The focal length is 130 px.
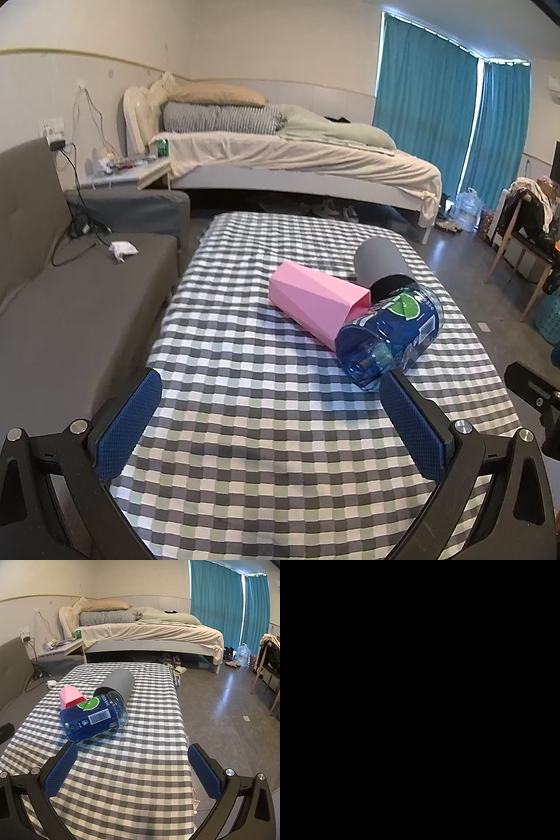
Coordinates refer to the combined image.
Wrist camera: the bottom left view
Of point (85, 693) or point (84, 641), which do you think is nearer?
point (85, 693)

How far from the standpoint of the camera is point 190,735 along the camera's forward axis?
0.853 metres

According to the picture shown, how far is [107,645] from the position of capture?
1.538 m

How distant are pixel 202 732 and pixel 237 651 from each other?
244.5 centimetres

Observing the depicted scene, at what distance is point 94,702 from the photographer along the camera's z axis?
21.0 cm

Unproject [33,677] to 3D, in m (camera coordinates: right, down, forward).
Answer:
(-0.936, -0.213, 0.884)

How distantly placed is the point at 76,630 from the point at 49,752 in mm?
1751

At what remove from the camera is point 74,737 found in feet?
0.625

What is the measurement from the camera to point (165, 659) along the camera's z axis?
70.68 inches

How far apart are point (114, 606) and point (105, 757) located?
1.922m

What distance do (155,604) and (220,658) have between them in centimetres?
196.0

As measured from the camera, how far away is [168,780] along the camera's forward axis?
166 mm

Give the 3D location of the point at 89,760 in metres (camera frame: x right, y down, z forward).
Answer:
(-0.083, 0.100, 0.192)

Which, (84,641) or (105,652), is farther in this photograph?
(105,652)

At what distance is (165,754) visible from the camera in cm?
20.4

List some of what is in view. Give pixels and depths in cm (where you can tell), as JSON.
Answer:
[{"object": "blue cup", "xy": [95, 716], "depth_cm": 19.8}, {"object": "grey cup", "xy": [119, 685], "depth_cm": 27.4}, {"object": "chair", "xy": [270, 670]}, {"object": "pink cup", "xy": [71, 697], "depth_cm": 23.6}]

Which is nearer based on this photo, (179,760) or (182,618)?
(179,760)

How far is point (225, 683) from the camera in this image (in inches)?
57.09
